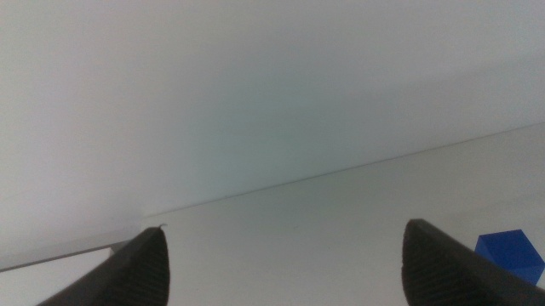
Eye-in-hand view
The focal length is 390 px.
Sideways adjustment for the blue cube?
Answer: Right by 26.2 cm.
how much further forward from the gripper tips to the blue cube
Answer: Approximately 27.2 cm.
